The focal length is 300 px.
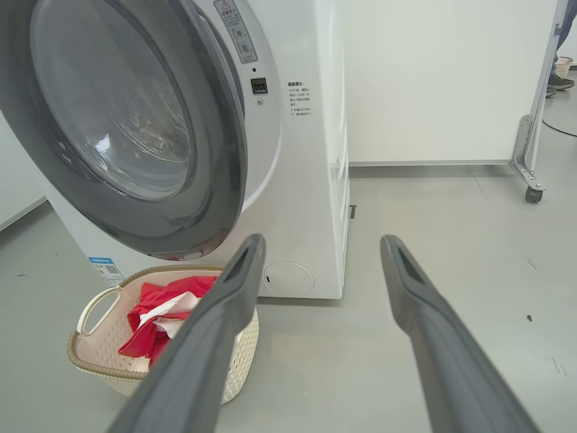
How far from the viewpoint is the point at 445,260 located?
0.680m

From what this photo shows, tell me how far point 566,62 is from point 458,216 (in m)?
2.142

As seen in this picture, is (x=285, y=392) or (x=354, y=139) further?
(x=354, y=139)

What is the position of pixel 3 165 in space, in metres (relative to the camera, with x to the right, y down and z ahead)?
(-1.016, -0.183, 1.087)

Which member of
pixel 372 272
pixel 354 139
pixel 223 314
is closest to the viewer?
pixel 223 314

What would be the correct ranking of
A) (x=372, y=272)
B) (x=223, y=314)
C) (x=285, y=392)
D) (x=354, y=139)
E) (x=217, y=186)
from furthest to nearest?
(x=354, y=139) → (x=372, y=272) → (x=285, y=392) → (x=217, y=186) → (x=223, y=314)

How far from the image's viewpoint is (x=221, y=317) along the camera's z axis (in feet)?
0.239

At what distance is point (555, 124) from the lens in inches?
49.49

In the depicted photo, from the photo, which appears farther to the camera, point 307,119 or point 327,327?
point 327,327

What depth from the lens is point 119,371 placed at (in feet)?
1.355

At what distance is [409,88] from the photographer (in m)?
0.849

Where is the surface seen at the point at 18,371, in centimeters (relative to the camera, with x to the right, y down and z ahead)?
(-54.6, 31.3, 61.1)

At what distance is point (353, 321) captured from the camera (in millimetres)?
577

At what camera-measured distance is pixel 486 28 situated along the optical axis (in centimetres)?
70.6

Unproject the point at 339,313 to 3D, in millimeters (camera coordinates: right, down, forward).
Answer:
(102, 196, 596)

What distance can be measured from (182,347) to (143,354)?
523mm

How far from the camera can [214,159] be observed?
1.054ft

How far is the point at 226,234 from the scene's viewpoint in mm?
384

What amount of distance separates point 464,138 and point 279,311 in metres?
0.777

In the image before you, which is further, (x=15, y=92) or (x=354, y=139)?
(x=354, y=139)

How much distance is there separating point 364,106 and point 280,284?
0.630 m

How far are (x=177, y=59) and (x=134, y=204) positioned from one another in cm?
28.5

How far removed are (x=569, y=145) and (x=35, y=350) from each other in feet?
5.897
